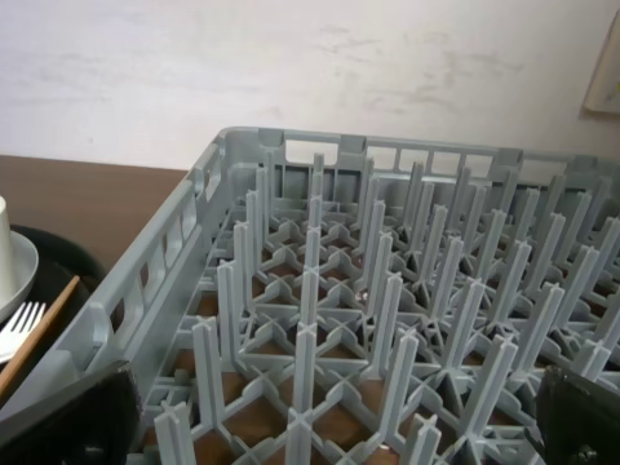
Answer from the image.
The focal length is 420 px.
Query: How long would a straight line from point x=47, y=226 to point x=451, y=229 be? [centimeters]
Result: 45.3 centimeters
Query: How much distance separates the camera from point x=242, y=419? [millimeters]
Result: 274 millimeters
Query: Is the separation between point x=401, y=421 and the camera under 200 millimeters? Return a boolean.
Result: false
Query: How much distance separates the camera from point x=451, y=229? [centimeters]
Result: 48.0 centimeters
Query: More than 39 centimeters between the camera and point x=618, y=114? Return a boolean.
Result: true
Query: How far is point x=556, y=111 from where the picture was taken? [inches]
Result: 22.0 inches
